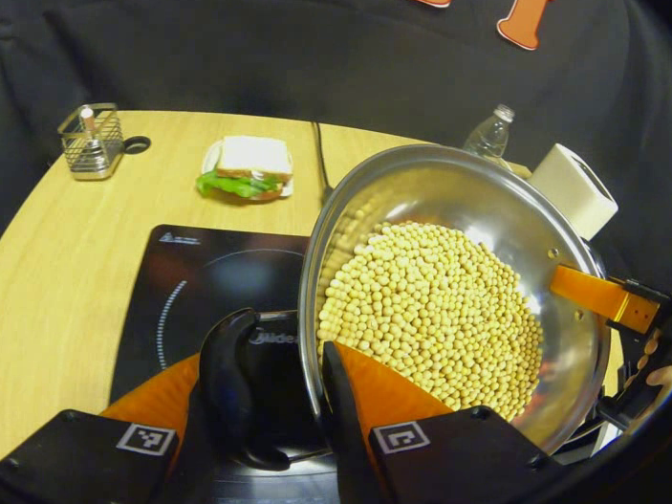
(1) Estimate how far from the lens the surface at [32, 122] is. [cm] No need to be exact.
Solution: ~42 cm
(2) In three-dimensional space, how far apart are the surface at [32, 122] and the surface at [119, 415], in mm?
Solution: ~895 mm
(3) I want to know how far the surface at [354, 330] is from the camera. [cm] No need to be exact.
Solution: ~17 cm
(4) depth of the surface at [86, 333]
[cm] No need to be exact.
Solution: ~21 cm
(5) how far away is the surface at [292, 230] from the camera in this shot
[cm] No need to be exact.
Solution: ~38 cm
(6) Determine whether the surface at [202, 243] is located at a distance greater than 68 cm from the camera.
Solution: no
